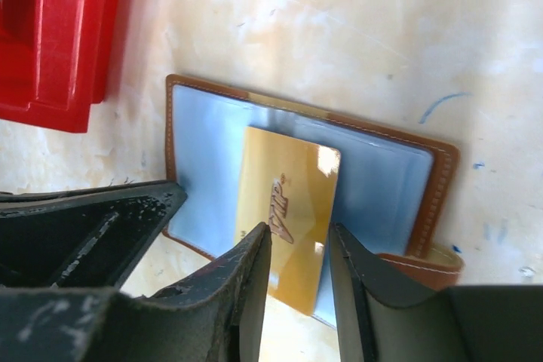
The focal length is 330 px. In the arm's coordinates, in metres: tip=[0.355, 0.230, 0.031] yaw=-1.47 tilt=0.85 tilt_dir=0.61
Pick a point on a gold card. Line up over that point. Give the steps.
Gold card: pixel (289, 166)
Where the gripper would land: (305, 225)
Error right in the image ≈ -0.008 m
Error up in the image ≈ 0.028 m
Image right, in the arm's axes = (cos(yaw), sin(yaw)) = (cos(-1.47), sin(-1.47)) = (0.101, -0.995)
Image up, in the arm's axes = (-sin(yaw), cos(yaw)) = (0.995, 0.101)
Move = error right × image right + error up × image up = -0.008 × (0.101, -0.995) + 0.028 × (0.995, 0.101) = (0.027, 0.011) m
New position = tip + move = (0.355, 0.230) + (0.027, 0.011) = (0.382, 0.241) m
Distance to move = √(0.027² + 0.011²) = 0.029 m
Lined up before moving (within 0.02 m)? 0.029 ≥ 0.02, so no
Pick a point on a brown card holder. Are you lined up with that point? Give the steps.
Brown card holder: pixel (431, 263)
Where the gripper would land: (305, 225)
Error right in the image ≈ 0.055 m
Error up in the image ≈ -0.011 m
Image right, in the arm's axes = (cos(yaw), sin(yaw)) = (cos(-1.47), sin(-1.47)) = (0.101, -0.995)
Image up, in the arm's axes = (-sin(yaw), cos(yaw)) = (0.995, 0.101)
Move = error right × image right + error up × image up = 0.055 × (0.101, -0.995) + (-0.011) × (0.995, 0.101) = (-0.005, -0.056) m
New position = tip + move = (0.355, 0.230) + (-0.005, -0.056) = (0.350, 0.174) m
Distance to move = √((-0.005)² + (-0.056)²) = 0.056 m
Lined up (within 0.02 m)? 0.056 ≥ 0.02, so no
